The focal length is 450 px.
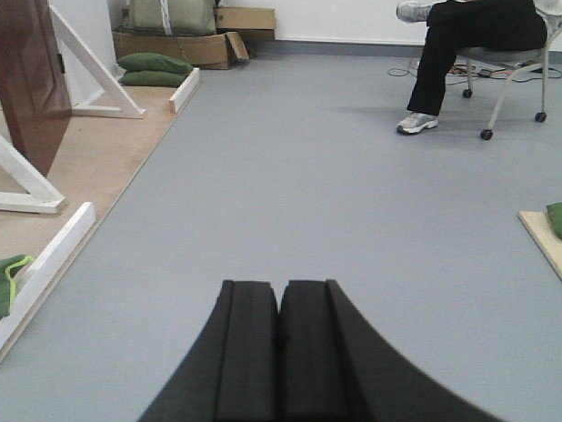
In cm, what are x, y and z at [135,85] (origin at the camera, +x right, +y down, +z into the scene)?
(-98.4, -84.9, 303.1)

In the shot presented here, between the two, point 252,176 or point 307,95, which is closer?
point 252,176

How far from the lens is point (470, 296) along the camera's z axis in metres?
1.456

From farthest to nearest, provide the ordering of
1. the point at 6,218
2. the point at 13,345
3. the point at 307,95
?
1. the point at 307,95
2. the point at 6,218
3. the point at 13,345

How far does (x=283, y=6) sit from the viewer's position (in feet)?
12.128

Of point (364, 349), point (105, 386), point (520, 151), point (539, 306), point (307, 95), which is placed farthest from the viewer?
point (307, 95)

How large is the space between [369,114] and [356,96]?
31.6 centimetres

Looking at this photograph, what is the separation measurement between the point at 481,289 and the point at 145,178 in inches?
56.19

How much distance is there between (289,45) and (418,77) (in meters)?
1.703

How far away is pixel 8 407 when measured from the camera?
1.089m

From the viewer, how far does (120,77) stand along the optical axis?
3133mm

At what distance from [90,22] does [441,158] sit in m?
2.181

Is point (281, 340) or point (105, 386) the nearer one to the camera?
point (281, 340)

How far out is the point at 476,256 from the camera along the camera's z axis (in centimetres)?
163.2

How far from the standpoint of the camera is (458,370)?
4.010ft

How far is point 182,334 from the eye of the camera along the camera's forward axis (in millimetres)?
1293

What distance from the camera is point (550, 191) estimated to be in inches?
79.75

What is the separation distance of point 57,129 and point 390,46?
275.8 centimetres

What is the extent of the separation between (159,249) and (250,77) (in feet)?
6.720

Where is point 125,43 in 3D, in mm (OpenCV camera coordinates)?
(-1173, -1271, 3374)

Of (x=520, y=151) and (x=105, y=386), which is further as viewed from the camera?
(x=520, y=151)

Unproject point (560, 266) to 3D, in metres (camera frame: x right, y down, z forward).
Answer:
(0.956, 0.188, 1.569)

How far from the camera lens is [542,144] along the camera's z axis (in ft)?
8.037
